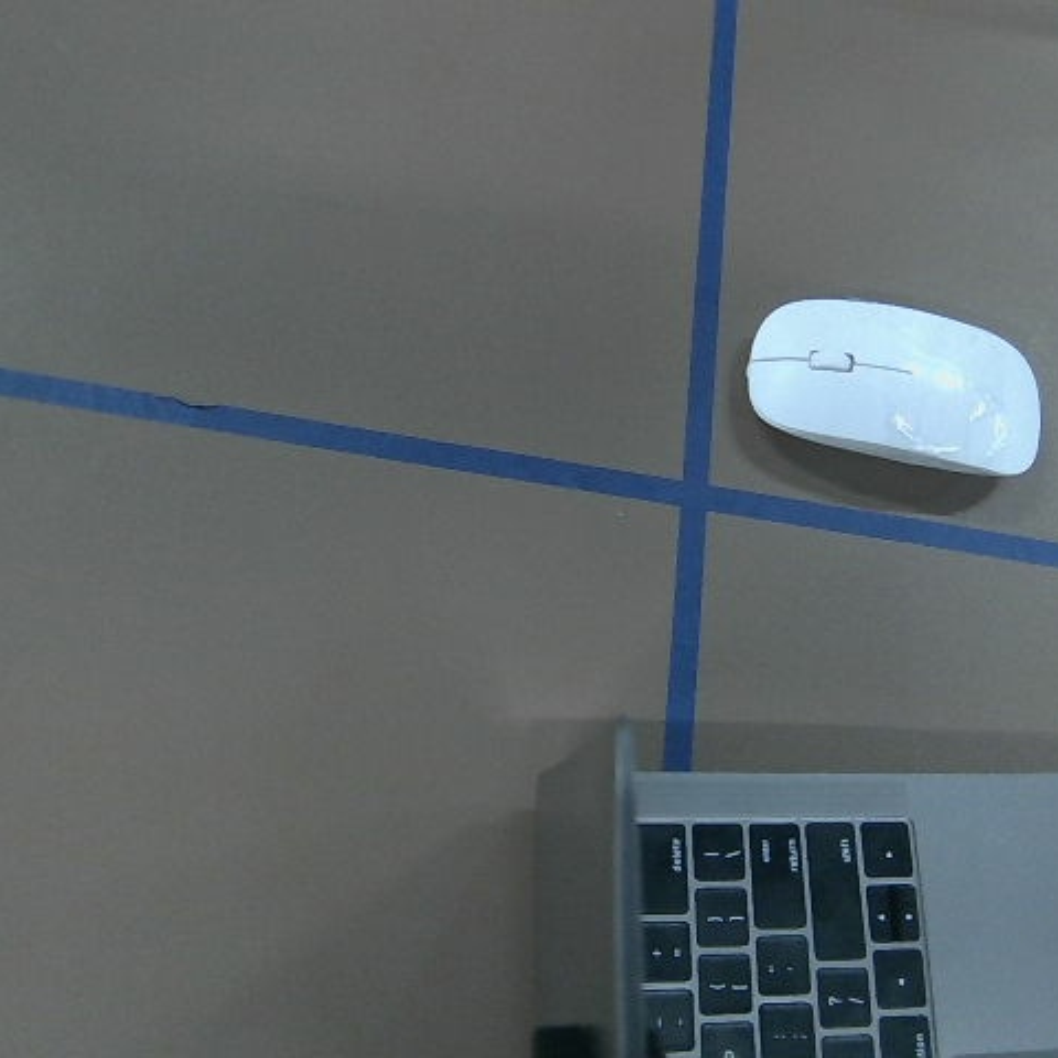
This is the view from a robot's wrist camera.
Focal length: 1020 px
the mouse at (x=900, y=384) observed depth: 0.371 m.
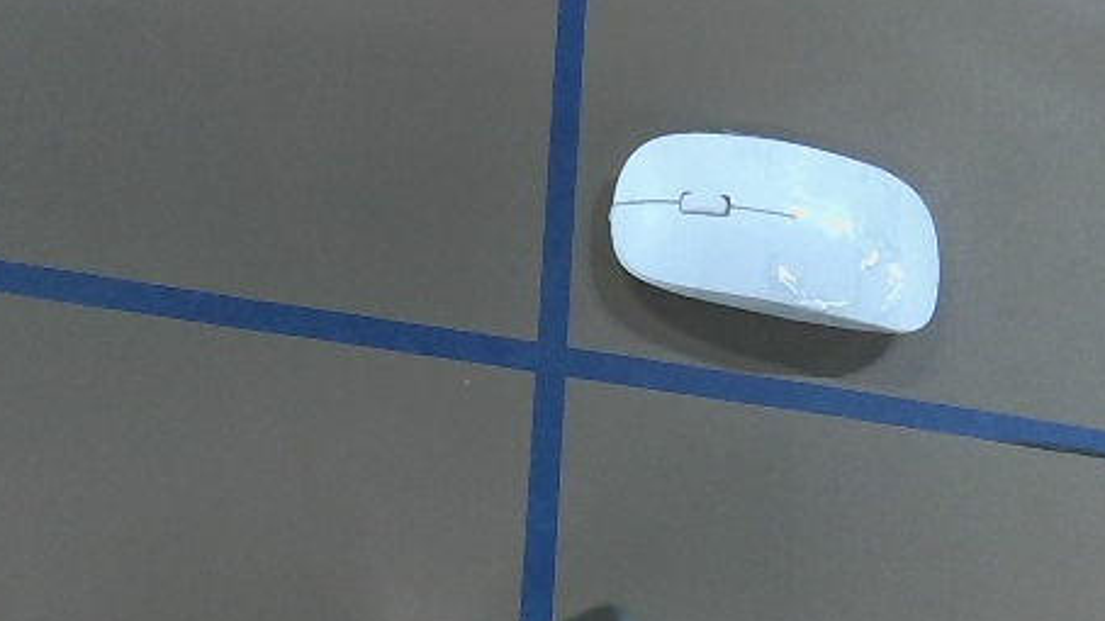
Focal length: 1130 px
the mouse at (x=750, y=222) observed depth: 0.359 m.
